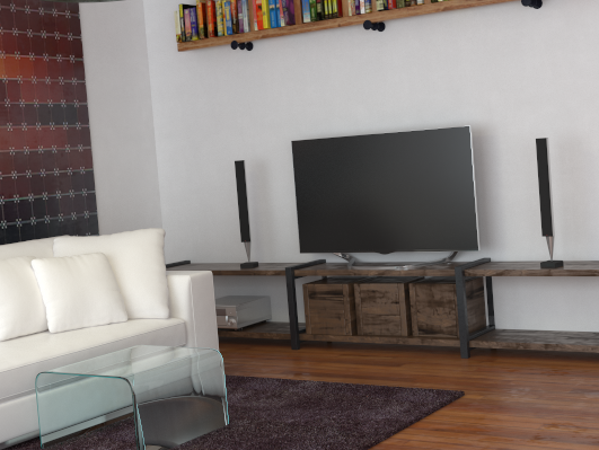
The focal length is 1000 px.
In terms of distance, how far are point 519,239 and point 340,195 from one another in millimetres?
1125

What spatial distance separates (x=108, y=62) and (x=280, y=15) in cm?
131

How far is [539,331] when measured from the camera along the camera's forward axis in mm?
5553

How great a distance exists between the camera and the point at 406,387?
15.9 ft

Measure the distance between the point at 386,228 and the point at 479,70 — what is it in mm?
1067

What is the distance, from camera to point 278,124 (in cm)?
649

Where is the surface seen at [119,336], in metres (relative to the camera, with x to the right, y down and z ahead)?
(-0.85, 0.53, 4.86)

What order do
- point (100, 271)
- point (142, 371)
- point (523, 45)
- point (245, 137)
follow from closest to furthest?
point (142, 371) < point (100, 271) < point (523, 45) < point (245, 137)

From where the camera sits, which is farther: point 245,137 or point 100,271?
point 245,137

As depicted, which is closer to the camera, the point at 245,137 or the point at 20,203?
the point at 20,203

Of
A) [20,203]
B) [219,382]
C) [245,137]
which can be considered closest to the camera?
[219,382]

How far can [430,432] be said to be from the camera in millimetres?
4112

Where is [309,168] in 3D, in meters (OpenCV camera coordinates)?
(0.06, -0.35, 6.15)

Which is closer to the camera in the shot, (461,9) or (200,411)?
(200,411)

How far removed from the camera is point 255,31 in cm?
634

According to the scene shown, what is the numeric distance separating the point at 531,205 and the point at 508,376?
1069 millimetres

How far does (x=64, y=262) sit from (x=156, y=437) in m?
1.31

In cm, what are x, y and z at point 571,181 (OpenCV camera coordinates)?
(149, -24, 538)

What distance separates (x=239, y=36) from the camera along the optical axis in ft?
21.0

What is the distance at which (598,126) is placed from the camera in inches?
207

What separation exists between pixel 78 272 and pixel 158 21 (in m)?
2.54

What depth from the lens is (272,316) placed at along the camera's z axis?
668cm

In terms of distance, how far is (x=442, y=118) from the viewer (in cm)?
580
